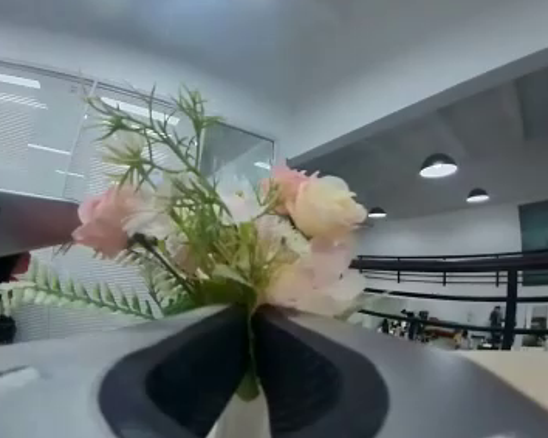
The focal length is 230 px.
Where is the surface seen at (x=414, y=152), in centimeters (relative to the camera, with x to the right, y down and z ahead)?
(315.2, -140.7, 470.8)

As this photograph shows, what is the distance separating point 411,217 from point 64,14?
802.6 cm

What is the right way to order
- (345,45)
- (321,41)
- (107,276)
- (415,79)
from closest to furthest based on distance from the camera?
1. (415,79)
2. (107,276)
3. (345,45)
4. (321,41)

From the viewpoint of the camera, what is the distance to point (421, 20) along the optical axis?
4.566 ft

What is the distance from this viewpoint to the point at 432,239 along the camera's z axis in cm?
576.6

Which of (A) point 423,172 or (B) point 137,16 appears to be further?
(A) point 423,172

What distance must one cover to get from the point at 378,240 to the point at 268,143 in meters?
5.747

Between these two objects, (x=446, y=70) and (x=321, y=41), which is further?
(x=321, y=41)

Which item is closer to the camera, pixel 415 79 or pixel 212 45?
pixel 415 79

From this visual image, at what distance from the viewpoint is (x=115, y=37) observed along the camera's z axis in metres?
1.666

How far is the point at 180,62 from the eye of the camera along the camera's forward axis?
2.082m

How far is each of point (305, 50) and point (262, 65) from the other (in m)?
0.605

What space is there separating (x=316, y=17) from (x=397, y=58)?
3.744 feet

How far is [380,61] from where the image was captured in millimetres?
1776

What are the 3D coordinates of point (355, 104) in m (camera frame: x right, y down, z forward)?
(0.797, -1.076, 2.025)

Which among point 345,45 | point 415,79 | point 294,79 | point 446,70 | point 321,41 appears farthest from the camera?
point 294,79

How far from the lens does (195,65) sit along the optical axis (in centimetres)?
217.9

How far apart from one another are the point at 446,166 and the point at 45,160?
14.352ft

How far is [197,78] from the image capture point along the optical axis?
2200 millimetres

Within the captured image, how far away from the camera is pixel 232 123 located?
2432mm

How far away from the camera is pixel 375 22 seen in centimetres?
176.8

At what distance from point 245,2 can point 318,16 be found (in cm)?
83.6

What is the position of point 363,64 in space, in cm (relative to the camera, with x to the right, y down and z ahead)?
(90.6, -148.7, 193.4)
